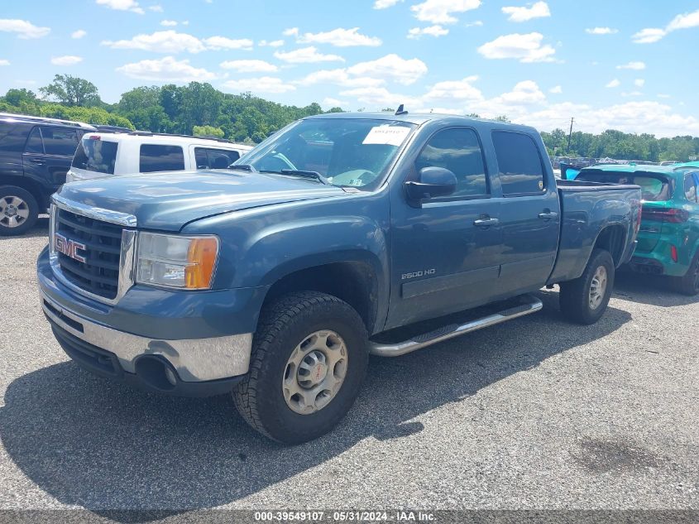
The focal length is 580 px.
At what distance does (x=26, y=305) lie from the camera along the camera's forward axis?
5.66 metres

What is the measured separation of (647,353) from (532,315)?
4.33ft

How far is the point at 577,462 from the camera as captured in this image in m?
3.38

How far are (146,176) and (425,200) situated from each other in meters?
1.87

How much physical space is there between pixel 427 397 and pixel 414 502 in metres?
1.31

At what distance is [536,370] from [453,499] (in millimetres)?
2184

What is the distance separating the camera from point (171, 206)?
9.71 feet

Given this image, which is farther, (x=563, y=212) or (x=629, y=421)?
(x=563, y=212)

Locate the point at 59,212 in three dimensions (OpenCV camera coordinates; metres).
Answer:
(-1.77, -0.30, 3.55)

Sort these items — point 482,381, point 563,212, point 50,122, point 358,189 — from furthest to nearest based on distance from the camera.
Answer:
point 50,122 > point 563,212 > point 482,381 > point 358,189

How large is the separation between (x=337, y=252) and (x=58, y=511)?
186cm

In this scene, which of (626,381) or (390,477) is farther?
(626,381)

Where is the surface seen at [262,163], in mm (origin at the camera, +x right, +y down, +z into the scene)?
(-668, -757, 4453)

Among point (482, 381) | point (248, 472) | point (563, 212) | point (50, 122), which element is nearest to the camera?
point (248, 472)

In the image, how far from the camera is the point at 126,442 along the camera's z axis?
3.24 metres

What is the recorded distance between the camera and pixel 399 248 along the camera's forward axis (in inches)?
147

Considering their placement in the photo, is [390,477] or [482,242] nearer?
[390,477]

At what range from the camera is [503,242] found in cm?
458

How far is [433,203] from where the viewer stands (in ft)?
13.2

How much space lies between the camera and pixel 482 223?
14.2ft

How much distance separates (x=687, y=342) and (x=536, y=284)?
2.00 m

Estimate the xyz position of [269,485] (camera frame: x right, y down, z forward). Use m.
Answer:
(-0.41, 1.13, 2.94)

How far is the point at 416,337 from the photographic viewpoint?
13.3 ft
